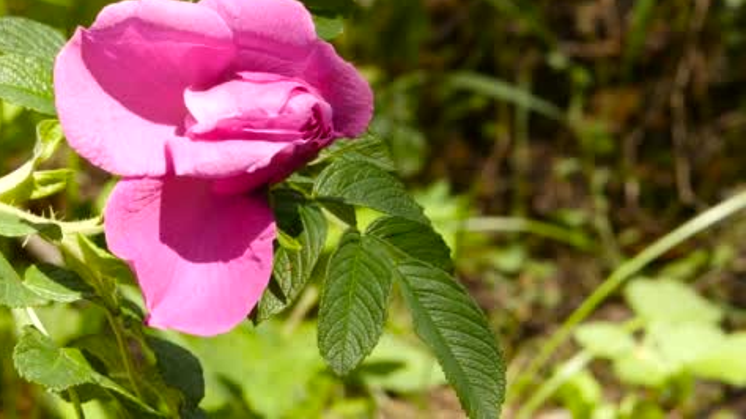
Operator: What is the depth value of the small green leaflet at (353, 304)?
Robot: About 491 mm.
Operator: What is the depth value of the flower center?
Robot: About 466 mm.
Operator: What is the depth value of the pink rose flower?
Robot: About 471 mm.
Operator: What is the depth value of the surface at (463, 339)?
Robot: About 495 mm.
